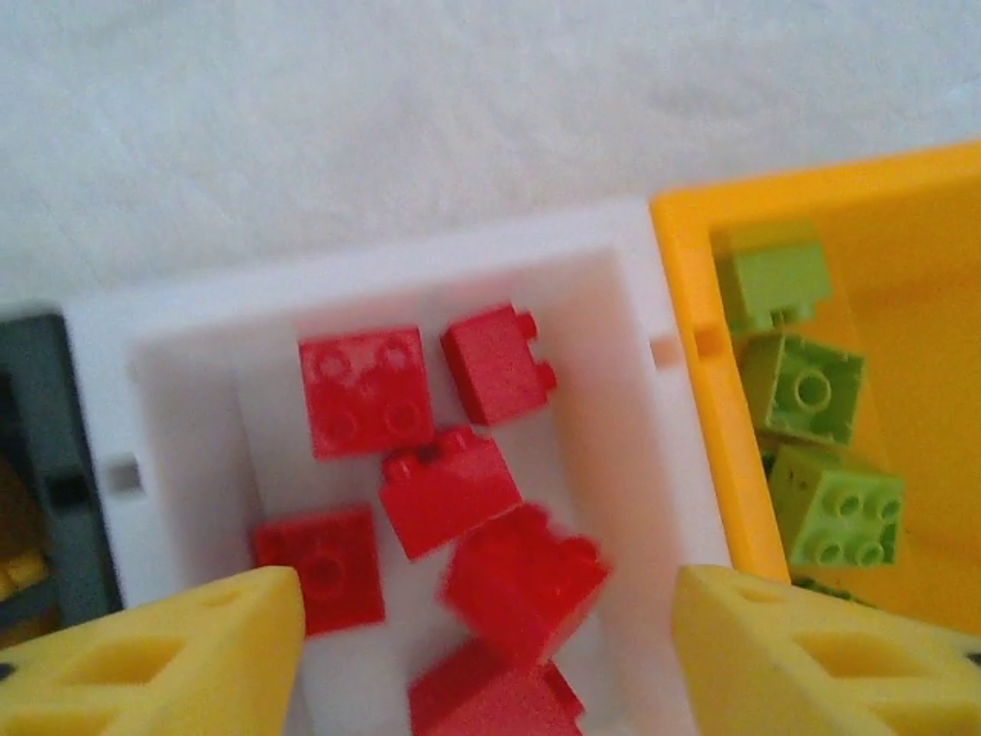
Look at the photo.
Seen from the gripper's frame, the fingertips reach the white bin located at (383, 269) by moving 20 millimeters left, 37 millimeters up and 51 millimeters forward.
